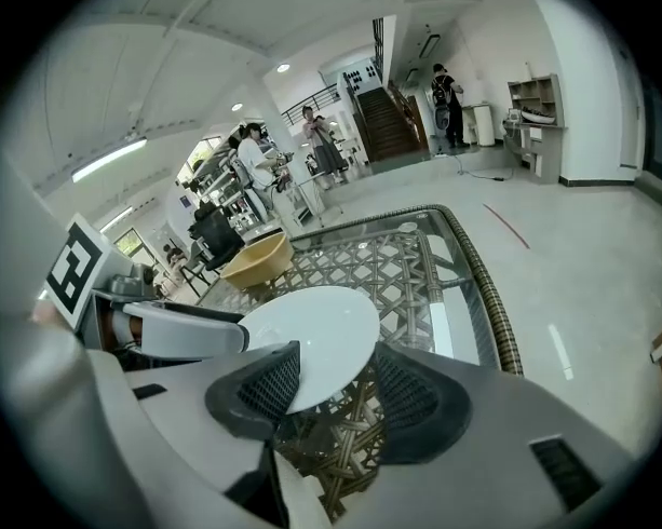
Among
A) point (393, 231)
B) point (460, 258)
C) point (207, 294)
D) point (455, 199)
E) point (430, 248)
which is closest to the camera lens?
point (460, 258)

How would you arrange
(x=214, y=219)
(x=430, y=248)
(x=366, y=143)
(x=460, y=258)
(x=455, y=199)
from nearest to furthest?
(x=460, y=258)
(x=430, y=248)
(x=455, y=199)
(x=214, y=219)
(x=366, y=143)

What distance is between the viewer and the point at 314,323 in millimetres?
137

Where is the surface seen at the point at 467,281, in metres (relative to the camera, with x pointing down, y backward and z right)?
(0.018, -0.140, 0.142)

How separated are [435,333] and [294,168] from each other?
2.879 meters

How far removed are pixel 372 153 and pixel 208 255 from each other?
168.85 inches

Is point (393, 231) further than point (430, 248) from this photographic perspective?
Yes

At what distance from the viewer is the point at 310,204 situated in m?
2.774

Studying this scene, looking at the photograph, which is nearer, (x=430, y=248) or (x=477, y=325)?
(x=477, y=325)

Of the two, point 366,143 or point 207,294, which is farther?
point 366,143

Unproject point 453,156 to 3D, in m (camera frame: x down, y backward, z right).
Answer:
(-1.627, -1.800, 1.811)

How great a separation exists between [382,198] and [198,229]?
8.958 feet

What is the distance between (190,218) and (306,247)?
22.461 ft

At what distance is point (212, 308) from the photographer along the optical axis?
0.350 m

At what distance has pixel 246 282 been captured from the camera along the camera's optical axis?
320 mm

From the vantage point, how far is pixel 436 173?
202.9 cm

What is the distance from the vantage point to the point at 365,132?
3.437 meters

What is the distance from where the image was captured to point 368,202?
236.7cm

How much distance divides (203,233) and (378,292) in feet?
8.509

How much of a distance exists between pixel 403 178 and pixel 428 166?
1.408 feet

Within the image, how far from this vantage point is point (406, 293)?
0.562 ft

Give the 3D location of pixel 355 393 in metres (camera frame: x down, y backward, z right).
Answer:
(0.111, -0.117, 0.020)

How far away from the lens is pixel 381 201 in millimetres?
2180
